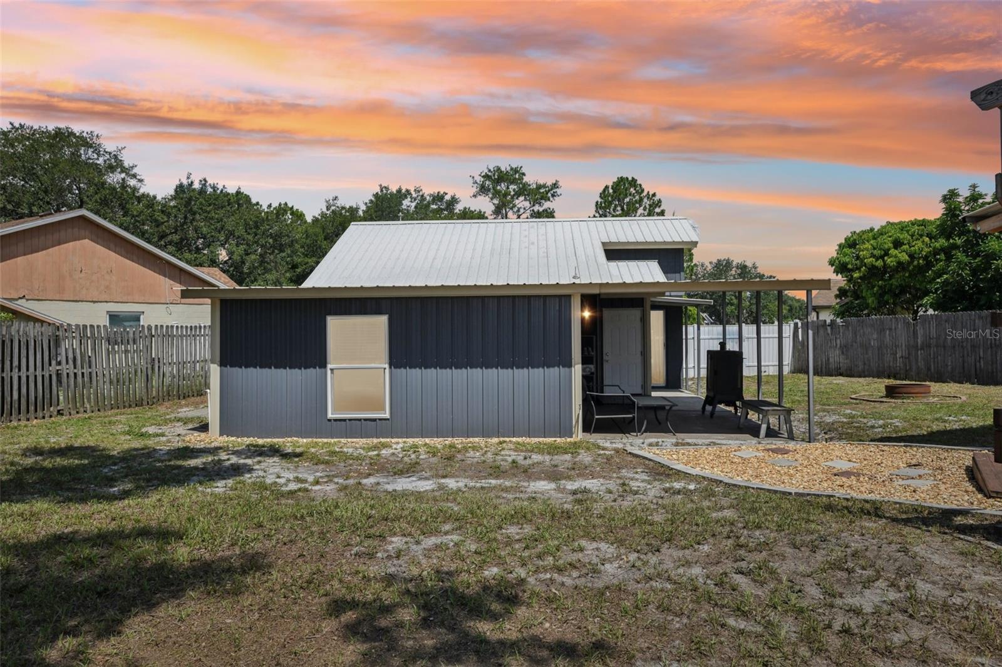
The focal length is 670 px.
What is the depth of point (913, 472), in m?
7.250
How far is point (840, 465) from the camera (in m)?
7.740
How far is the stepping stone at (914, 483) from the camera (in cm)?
679.0
